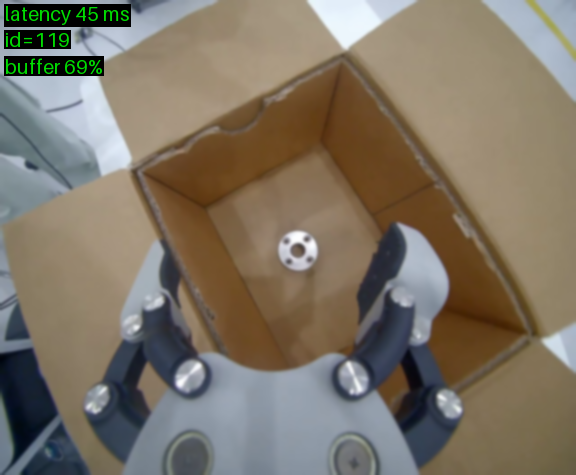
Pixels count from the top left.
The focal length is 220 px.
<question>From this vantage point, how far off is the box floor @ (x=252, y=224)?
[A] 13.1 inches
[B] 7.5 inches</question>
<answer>[A]</answer>
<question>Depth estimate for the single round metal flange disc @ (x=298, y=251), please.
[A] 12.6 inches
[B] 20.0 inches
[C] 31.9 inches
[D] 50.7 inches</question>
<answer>[A]</answer>
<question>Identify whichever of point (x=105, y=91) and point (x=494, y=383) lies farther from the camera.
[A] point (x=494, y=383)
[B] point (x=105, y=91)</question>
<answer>[B]</answer>
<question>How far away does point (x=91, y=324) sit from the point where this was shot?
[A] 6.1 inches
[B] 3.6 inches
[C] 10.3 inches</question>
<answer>[A]</answer>
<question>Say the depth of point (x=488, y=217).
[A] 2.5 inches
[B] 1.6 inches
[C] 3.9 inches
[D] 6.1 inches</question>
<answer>[D]</answer>
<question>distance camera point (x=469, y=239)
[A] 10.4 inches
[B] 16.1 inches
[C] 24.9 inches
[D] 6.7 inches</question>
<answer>[D]</answer>
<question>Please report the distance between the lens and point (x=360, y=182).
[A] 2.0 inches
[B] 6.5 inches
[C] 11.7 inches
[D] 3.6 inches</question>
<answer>[C]</answer>
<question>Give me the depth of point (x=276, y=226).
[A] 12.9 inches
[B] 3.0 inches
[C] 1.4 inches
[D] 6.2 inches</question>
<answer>[A]</answer>
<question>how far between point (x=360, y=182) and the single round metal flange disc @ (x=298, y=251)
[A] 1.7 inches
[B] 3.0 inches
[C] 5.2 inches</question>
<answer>[C]</answer>
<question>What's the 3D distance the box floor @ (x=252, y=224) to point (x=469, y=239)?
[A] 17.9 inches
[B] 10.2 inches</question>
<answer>[B]</answer>
